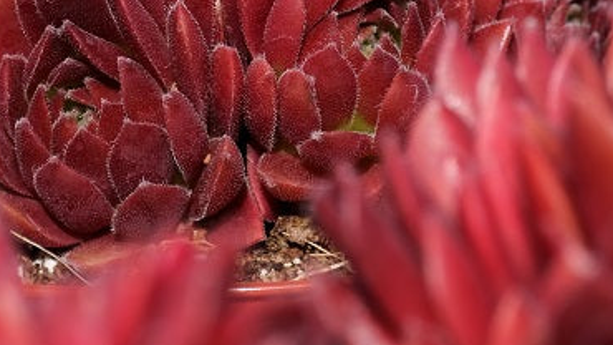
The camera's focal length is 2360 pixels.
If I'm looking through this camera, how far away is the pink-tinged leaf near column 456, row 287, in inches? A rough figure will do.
9 inches
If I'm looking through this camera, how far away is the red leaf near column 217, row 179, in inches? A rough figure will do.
11 inches
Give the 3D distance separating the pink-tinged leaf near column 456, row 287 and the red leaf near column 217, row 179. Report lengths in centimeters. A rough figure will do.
6 centimeters
